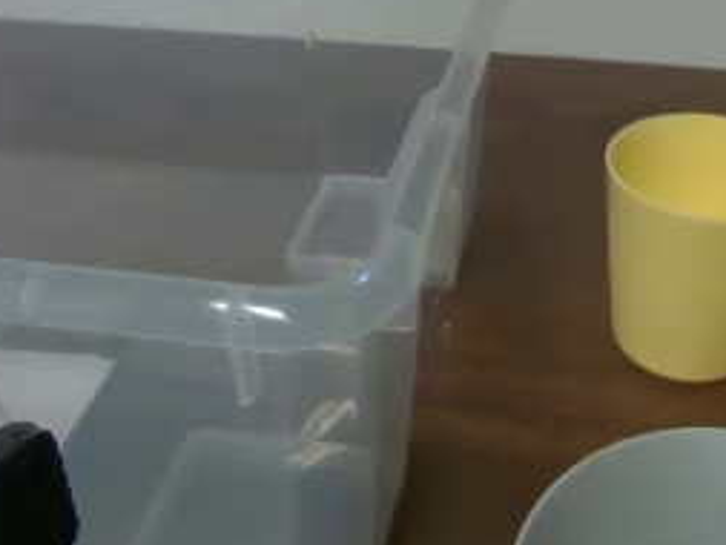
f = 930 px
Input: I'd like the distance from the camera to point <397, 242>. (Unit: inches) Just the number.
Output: 7.8
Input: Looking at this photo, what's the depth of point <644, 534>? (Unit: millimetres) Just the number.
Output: 280
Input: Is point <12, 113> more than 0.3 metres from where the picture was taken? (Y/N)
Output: Y
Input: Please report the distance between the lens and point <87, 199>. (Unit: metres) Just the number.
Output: 0.461
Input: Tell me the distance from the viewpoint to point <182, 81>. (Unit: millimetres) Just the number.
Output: 448
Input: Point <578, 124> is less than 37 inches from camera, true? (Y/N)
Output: Y
